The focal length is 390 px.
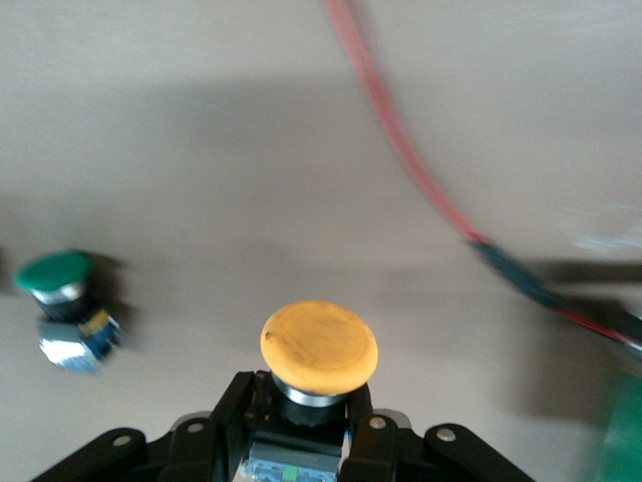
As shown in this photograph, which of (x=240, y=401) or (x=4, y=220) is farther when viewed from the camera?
(x=4, y=220)

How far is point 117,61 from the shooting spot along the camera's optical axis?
0.20 metres

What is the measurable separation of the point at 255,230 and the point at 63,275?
4.85 inches

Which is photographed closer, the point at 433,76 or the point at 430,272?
the point at 433,76

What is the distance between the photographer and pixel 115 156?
0.22 meters

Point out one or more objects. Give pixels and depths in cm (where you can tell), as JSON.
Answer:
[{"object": "yellow-capped button", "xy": [319, 347], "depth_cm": 12.3}, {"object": "green-capped button", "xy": [55, 276], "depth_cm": 23.4}, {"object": "red cable", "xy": [401, 141]}]

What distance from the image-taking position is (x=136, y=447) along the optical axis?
105mm

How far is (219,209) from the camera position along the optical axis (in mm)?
223

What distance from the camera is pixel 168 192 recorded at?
0.736ft

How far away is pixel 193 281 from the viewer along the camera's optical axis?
249 millimetres

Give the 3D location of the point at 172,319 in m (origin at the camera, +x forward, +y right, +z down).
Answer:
(0.267, -0.105, 0.051)

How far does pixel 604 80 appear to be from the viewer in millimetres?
164

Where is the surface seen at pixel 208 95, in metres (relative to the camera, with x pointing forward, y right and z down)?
(0.196, -0.059, -0.076)

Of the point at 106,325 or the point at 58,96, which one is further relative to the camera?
the point at 106,325

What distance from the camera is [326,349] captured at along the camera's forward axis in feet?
0.40

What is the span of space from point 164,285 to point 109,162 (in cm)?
8.3

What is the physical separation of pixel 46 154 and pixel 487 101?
244 mm

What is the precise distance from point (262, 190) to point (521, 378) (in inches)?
7.57
